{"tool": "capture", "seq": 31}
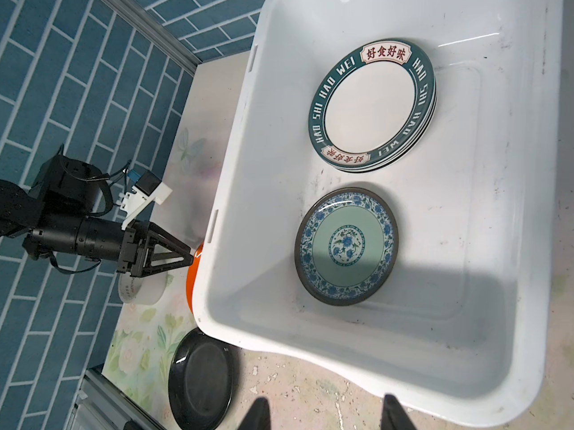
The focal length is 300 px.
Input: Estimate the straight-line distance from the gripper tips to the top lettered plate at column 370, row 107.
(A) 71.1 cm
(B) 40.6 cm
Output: B
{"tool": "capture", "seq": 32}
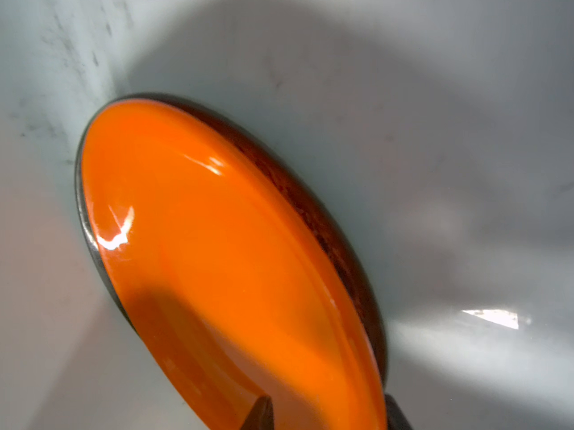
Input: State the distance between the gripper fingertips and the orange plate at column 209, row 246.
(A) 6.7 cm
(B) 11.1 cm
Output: A
